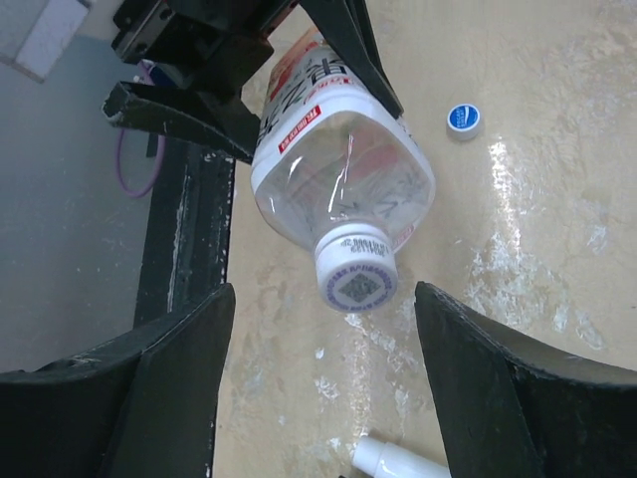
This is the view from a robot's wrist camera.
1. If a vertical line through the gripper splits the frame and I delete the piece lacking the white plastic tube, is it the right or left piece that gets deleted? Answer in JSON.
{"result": "left"}
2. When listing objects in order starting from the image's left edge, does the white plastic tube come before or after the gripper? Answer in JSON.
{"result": "after"}
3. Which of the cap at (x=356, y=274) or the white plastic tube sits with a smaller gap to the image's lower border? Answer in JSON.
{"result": "the white plastic tube"}
